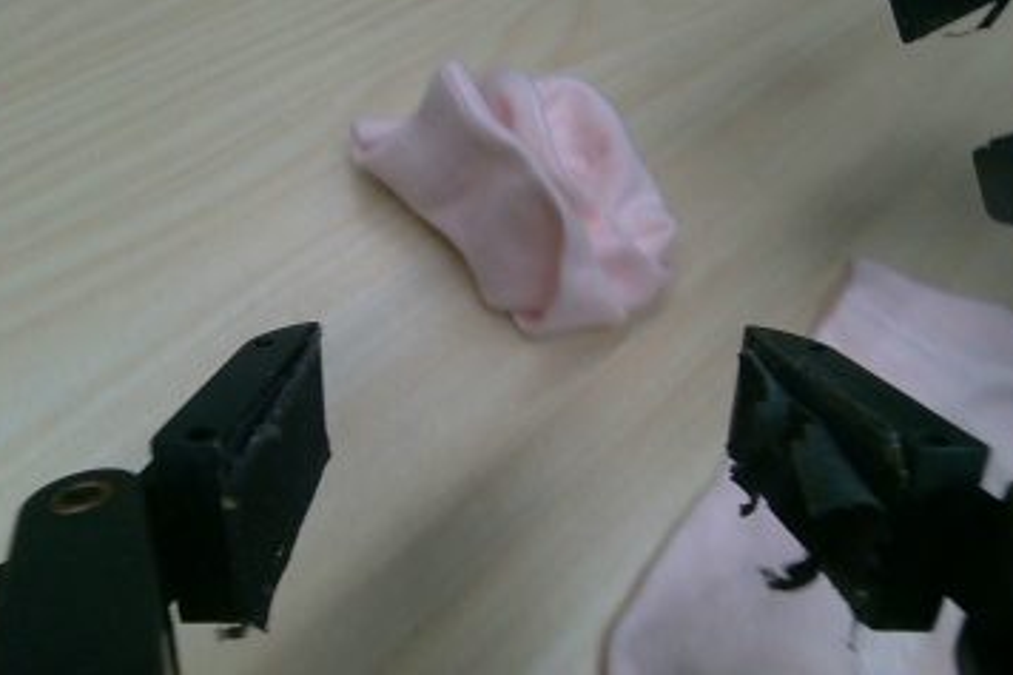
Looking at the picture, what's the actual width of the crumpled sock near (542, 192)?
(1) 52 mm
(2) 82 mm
2

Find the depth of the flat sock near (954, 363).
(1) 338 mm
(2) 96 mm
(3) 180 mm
3

